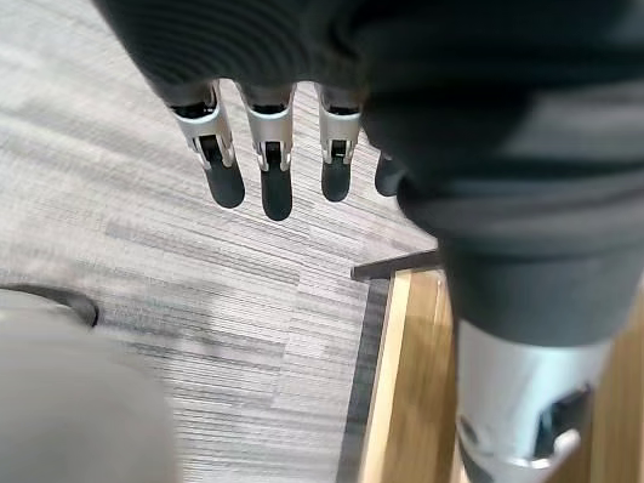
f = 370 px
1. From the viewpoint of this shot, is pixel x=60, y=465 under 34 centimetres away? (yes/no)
Yes
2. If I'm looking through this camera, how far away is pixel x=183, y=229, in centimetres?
54.9 centimetres
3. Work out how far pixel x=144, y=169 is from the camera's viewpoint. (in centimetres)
53.6 centimetres
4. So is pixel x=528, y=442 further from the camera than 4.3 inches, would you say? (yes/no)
No
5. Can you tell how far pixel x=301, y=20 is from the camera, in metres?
0.062 metres
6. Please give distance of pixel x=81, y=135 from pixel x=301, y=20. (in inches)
22.3 inches
